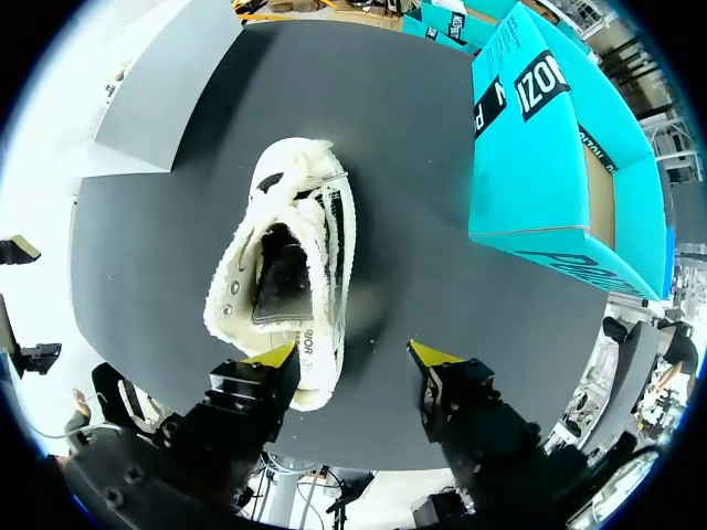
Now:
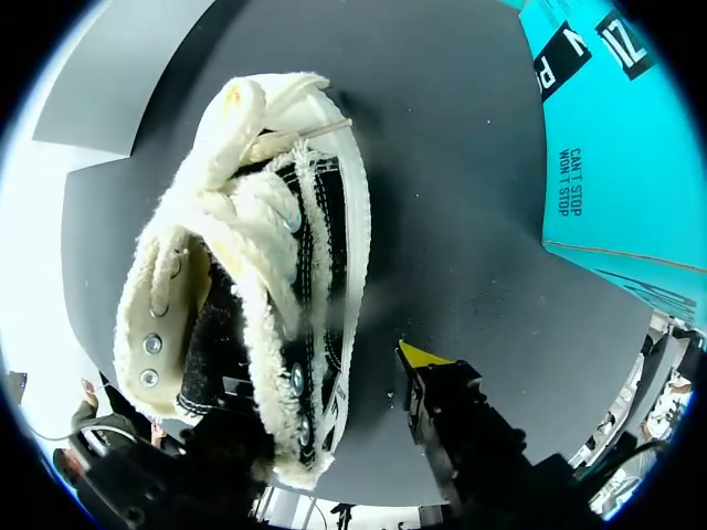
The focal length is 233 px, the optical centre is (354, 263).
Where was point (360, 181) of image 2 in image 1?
[350, 202]
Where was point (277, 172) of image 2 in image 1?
[315, 198]
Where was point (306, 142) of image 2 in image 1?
[326, 184]
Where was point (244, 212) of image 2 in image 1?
[304, 215]
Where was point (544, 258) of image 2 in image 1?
[474, 247]
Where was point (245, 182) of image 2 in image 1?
[302, 202]
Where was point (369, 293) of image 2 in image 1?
[355, 268]
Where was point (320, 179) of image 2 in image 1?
[333, 202]
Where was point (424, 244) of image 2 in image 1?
[388, 238]
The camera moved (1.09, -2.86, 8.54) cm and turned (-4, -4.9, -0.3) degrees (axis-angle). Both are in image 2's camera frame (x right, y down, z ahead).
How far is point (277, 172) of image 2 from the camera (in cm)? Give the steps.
Match in image 1: (315, 198)
Lens distortion: too large to triangulate
Estimated depth ≈ 7.5 cm
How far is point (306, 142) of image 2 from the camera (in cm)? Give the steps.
Match in image 1: (326, 184)
Lens distortion: too large to triangulate
Estimated depth ≈ 8.0 cm
